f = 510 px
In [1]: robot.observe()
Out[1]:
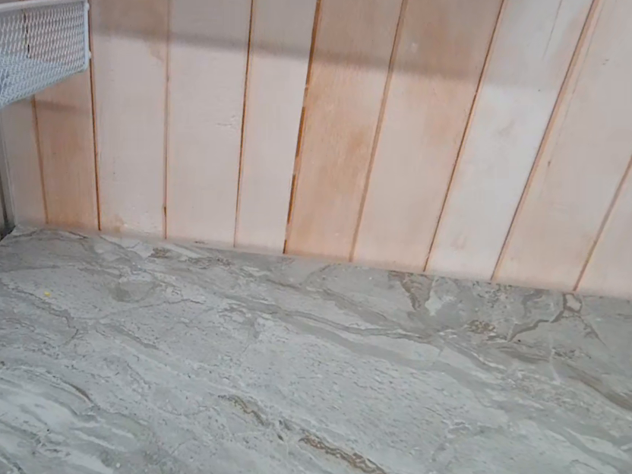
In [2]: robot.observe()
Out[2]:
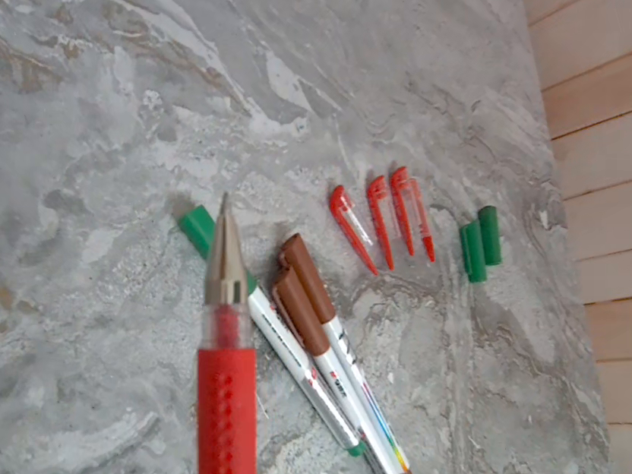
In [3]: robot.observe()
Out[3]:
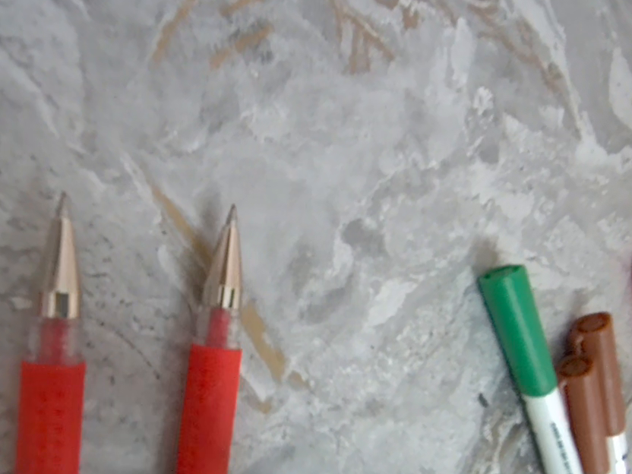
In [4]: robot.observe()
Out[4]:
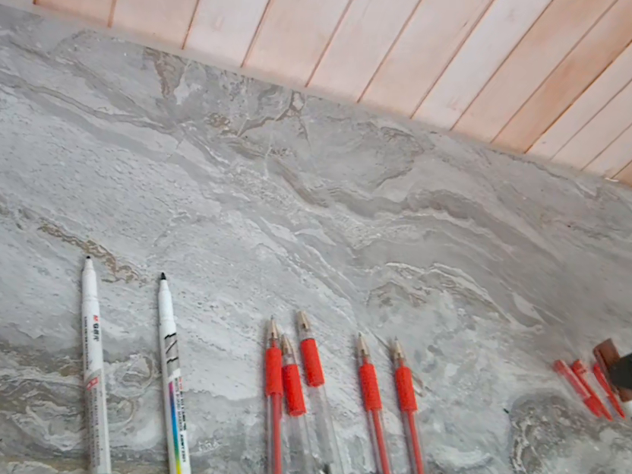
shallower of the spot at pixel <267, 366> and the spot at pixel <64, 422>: The spot at pixel <64, 422>.
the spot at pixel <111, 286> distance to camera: 11.5 inches.
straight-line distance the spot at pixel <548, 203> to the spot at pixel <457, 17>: 9.0 inches.
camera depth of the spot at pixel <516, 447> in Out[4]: 15.5 inches.
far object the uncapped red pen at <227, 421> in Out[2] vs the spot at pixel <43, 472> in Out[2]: The spot at pixel <43, 472> in Out[2].
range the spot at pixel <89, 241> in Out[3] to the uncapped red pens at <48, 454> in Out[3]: 1.4 inches.
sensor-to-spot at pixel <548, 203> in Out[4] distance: 26.3 inches.
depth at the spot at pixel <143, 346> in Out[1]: 12.6 inches.
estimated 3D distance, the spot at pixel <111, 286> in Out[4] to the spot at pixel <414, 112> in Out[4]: 18.4 inches.
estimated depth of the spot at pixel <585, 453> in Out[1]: 12.3 inches.
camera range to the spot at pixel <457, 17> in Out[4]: 23.4 inches.
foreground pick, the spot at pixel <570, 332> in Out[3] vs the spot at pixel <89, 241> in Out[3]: The spot at pixel <89, 241> in Out[3].
